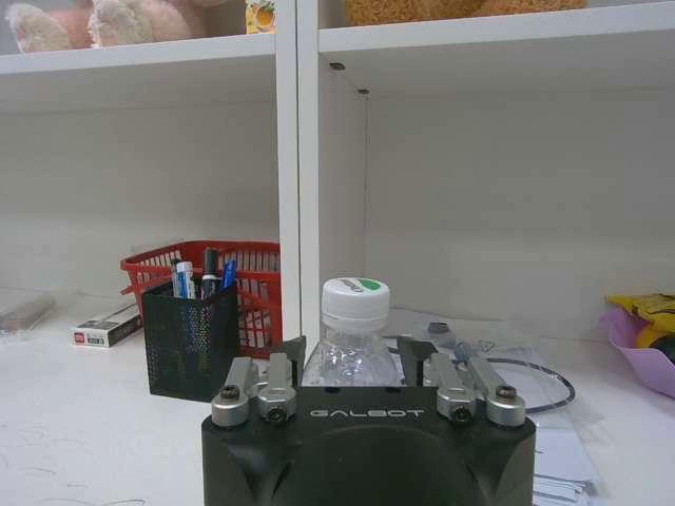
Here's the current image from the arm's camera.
[request] The bottle at (x=354, y=344) further away than the pens at (x=210, y=267)? Write 1 for yes and 0 for no.
[reply] 0
[request] distance camera the holder at (x=191, y=342)
(Unit: cm) Answer in a sentence.
[reply] The image puts the holder at (x=191, y=342) at a depth of 40.3 centimetres.
[request] Depth reading at the point at (x=276, y=249)? (Unit: cm) Answer in a sentence.
[reply] The point at (x=276, y=249) has a depth from the camera of 63.4 centimetres.
[request] distance camera the point at (x=648, y=258)
(Unit: cm) Answer in a sentence.
[reply] The depth of the point at (x=648, y=258) is 52.5 centimetres.
[request] What distance separates the point at (x=527, y=150) from the camera? (Unit: cm) Answer in a sentence.
[reply] The point at (x=527, y=150) has a depth from the camera of 53.4 centimetres.
[request] Give the depth of the point at (x=287, y=52) relative to the camera. (Unit: cm) Answer in a sentence.
[reply] In this image, the depth of the point at (x=287, y=52) is roughly 34.9 centimetres.
[request] Tell me the distance from the viewpoint to the point at (x=154, y=122). (Unit: cm) Answer in a sentence.
[reply] The point at (x=154, y=122) sits 65.5 centimetres from the camera.
